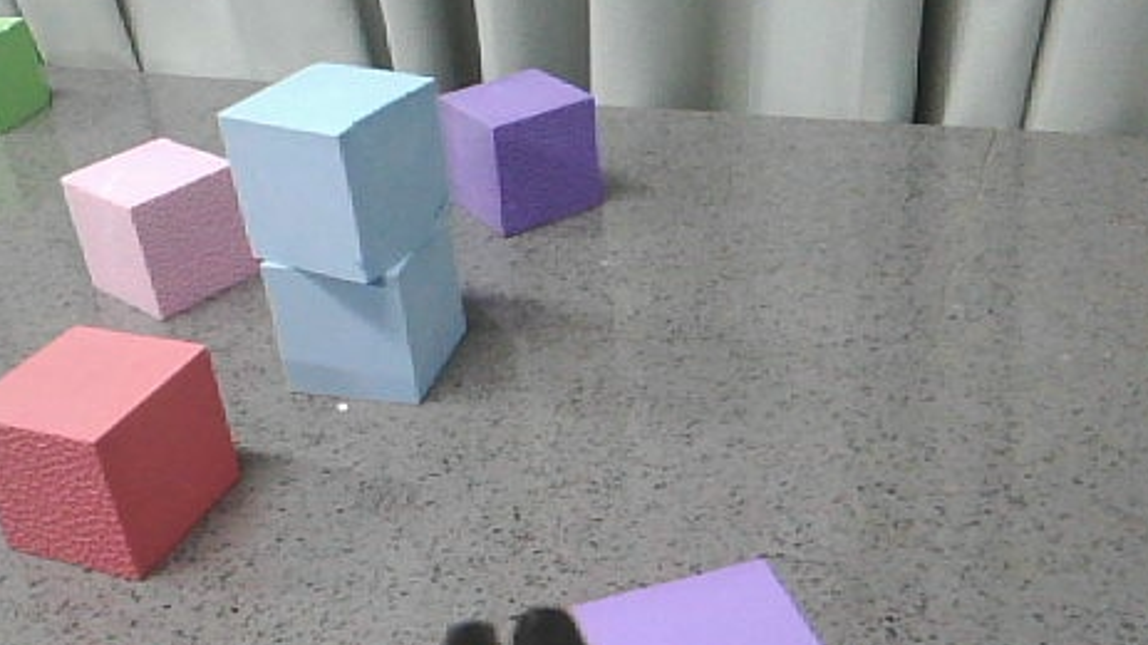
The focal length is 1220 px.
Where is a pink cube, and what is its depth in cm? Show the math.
Pixel: (157, 219)
Endpoints: (136, 148), (187, 308)
Span in pixels = √((187 - 136)² + (308 - 148)²) = 168 px
Physical span ≈ 8.5 cm
Distance from the camera = focal length × physical span / span in pixels = 1220 × 8.5 / 168 = 61.7 cm
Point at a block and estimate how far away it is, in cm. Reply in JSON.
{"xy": [102, 452], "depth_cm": 39.7}
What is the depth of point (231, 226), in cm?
59.5
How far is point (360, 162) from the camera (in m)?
0.444
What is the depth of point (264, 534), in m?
0.440
